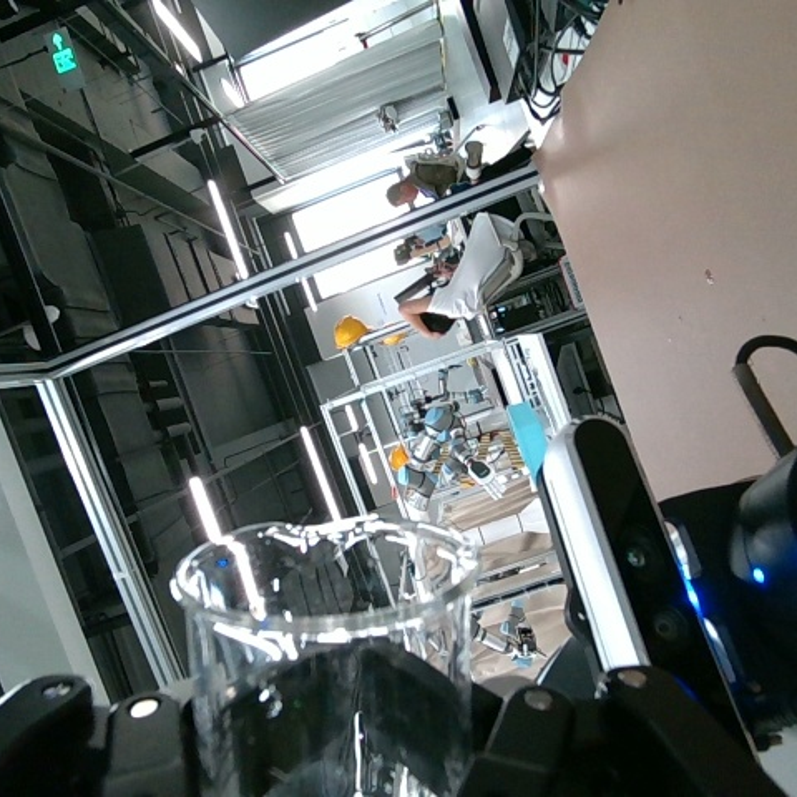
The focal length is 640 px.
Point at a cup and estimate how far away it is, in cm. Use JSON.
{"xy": [329, 631], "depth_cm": 9.0}
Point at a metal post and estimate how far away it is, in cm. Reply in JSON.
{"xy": [90, 480], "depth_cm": 143.4}
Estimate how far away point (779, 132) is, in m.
0.487
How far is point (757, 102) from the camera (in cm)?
49.9
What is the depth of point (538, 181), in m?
1.307
